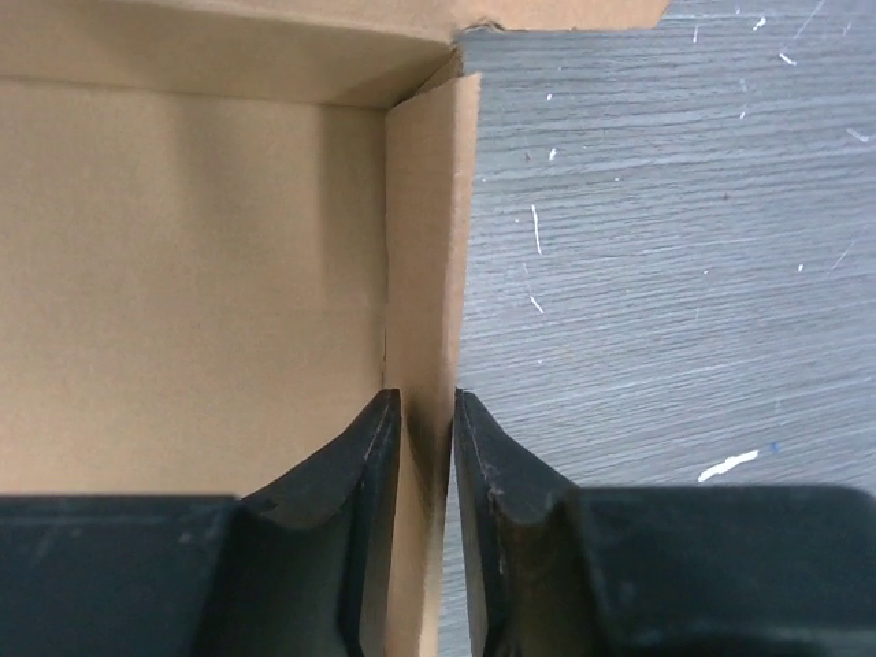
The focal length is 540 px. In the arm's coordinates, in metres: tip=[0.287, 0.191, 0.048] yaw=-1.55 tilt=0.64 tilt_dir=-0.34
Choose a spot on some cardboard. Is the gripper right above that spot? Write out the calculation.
Cardboard: pixel (236, 177)
Going straight down, the gripper lands at: (422, 399)
Gap right in the image ≈ -0.047 m
Gap up in the image ≈ 0.060 m
Image right, in the arm's axes = (cos(yaw), sin(yaw)) = (cos(-1.55), sin(-1.55)) = (0.021, -1.000)
Image up, in the arm's axes = (-sin(yaw), cos(yaw)) = (1.000, 0.021)
Move = gap right · image right + gap up · image up = -0.047 · (0.021, -1.000) + 0.060 · (1.000, 0.021) = (0.059, 0.048) m
Goal = tip + move = (0.287, 0.191) + (0.059, 0.048) = (0.346, 0.239) m
Distance to move = √(0.059² + 0.048²) = 0.076 m
Lined up (within 0.02 m)? 0.076 ≥ 0.02, so no
